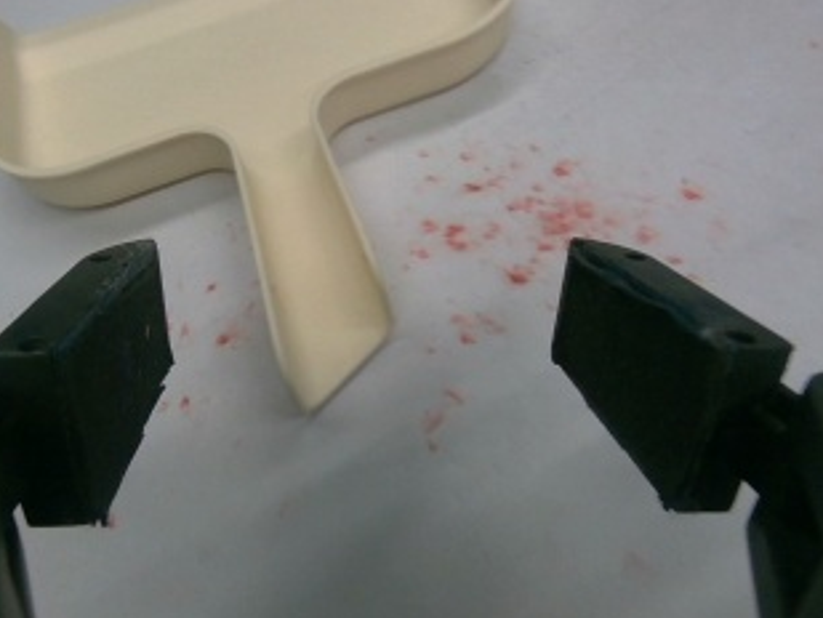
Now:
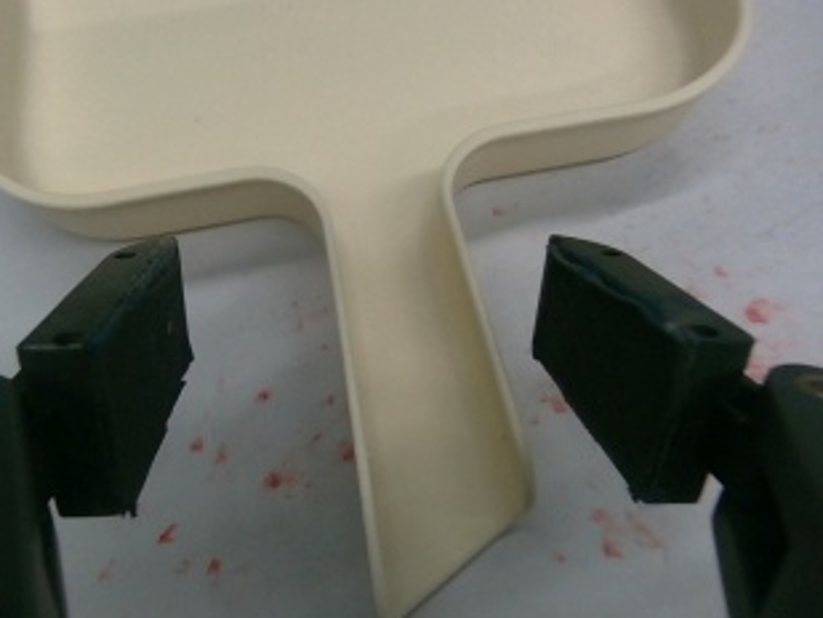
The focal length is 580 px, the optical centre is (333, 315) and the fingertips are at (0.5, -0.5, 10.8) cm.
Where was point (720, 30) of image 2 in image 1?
out of view
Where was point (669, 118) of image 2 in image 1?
[484, 44]
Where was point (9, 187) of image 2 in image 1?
[10, 169]
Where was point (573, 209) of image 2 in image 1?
[424, 127]
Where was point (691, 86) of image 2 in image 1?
[492, 10]
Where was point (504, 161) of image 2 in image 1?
[367, 99]
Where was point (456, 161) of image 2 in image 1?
[322, 96]
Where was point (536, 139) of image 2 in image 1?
[380, 76]
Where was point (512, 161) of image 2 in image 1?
[374, 98]
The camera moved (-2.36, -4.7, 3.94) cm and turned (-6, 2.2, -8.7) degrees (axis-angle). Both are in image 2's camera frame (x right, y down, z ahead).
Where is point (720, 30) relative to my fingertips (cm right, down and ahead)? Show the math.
Match in image 1: out of view, so can't triangulate
Depth by eye ≈ 12.8 cm
Right of the camera = (x - centre x) · depth / focal length = (720 - 333) · 12.8 / 580 = 8.5 cm
Down from the camera = (y - centre y) · depth / focal length = (30 - 315) · 12.8 / 580 = -6.3 cm
From the fingertips = (right, down, depth) - fingertips = (8.5, -6.3, 12.8) - (0.5, -0.5, 10.8) = (8.0, -5.8, 2.0) cm
Is that point where the fingertips would close? no
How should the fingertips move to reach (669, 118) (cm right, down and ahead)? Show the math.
Match in image 1: (484, 44)
Lens distortion: small
Without the rotation = (484, 44) rotated by (6, -2.2, 8.7) degrees = (514, -4)
Parallax in x = 514 - 669 = -155 px
Pixels from centre = 514 - 333 = 181 px
Depth = (focal length · move right - pixels from centre · move ahead) / parallax = (580 · (-2.36) - 181 · 3.94) / (-155) = (-1368.8 - 713.14) / (-155) = -2081.94 / (-155) = 13.4 cm
Right of the camera = (x - centre x) · depth / focal length = (669 - 333) · 13.4 / 580 = 7.8 cm
Down from the camera = (y - centre y) · depth / focal length = (118 - 315) · 13.4 / 580 = -4.6 cm
From the fingertips = (right, down, depth) - fingertips = (7.8, -4.6, 13.4) - (0.5, -0.5, 10.8) = (7.3, -4.1, 2.6) cm
Is that point where the fingertips would close? no
